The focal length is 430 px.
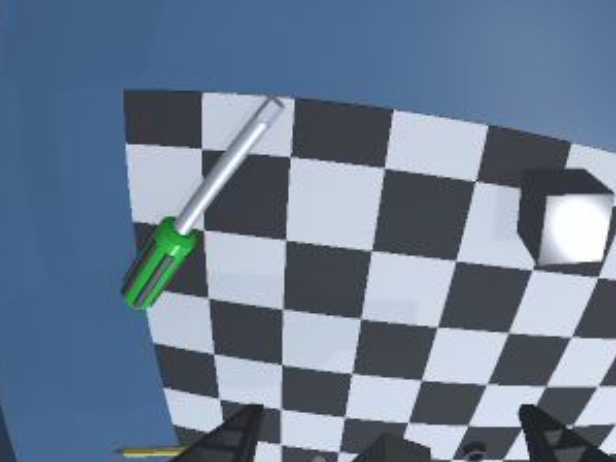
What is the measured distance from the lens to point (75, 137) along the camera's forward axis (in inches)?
8.01

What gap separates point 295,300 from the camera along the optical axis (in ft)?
0.740

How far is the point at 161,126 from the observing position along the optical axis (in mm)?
193

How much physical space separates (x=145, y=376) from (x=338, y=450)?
0.479 feet

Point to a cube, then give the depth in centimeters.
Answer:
[563, 215], 15.1 centimeters

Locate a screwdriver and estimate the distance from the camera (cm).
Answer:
[178,229], 19.8 cm

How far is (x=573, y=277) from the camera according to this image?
7.77 inches

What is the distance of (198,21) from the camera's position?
0.171m

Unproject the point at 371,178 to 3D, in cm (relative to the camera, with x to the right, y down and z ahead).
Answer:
(2.8, -2.3, 19.0)

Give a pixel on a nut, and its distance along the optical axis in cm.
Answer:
[474,452], 25.7 cm

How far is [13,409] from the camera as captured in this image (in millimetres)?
342

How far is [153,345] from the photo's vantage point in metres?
0.261

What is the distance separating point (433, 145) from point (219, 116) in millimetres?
95

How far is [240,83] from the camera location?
182 mm

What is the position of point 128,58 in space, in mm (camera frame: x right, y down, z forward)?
(-85, -80, 182)
